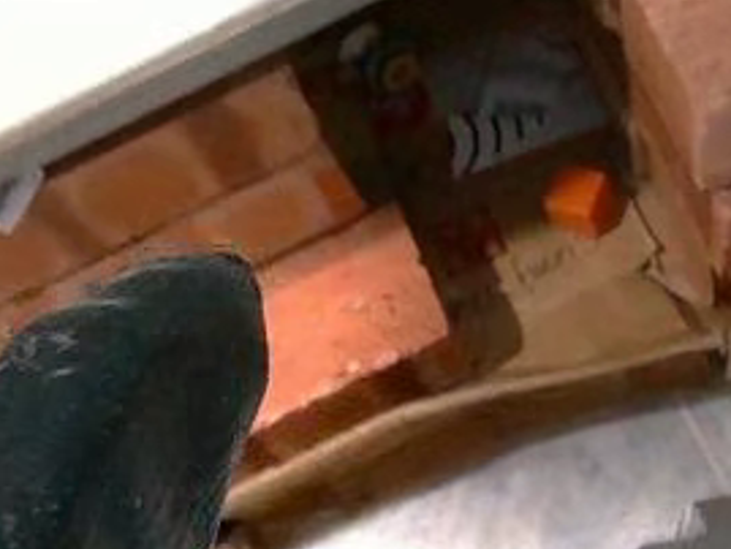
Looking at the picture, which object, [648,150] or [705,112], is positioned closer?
[705,112]

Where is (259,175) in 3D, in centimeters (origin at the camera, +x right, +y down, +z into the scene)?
(-5.0, -4.9, 56.1)

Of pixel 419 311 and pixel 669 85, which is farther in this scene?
pixel 419 311

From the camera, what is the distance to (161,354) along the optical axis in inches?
3.21

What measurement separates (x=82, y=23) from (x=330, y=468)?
0.818 ft

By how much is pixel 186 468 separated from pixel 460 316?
55.3 centimetres

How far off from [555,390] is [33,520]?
53.2 cm

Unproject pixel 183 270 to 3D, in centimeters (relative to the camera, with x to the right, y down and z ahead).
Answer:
(-1.5, 0.0, 9.6)

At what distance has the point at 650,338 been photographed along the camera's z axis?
0.590 meters

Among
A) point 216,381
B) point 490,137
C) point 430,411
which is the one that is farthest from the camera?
point 490,137

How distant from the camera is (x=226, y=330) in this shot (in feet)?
0.315

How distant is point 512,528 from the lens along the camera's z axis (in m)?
0.586

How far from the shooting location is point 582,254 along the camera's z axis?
0.631 meters

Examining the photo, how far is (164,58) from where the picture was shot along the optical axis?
474mm

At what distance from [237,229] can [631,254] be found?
0.218 metres

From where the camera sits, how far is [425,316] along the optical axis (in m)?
0.573

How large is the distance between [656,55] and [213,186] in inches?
8.72

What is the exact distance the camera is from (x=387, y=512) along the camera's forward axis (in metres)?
0.610

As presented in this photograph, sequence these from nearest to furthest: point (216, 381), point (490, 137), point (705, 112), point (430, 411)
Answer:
point (216, 381) < point (705, 112) < point (430, 411) < point (490, 137)

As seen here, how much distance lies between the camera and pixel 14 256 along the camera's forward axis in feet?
1.798

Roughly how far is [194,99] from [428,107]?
0.736ft

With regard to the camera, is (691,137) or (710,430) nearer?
(691,137)

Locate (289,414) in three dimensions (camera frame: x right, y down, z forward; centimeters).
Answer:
(-3.7, 7.0, 57.4)
